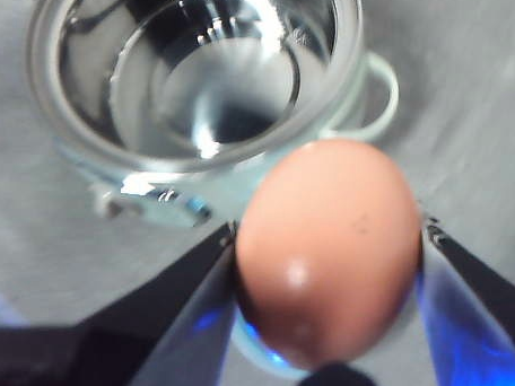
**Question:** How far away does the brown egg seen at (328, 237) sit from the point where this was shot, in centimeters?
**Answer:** 11 centimeters.

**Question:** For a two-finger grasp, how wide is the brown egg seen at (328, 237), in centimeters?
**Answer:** 4 centimeters.

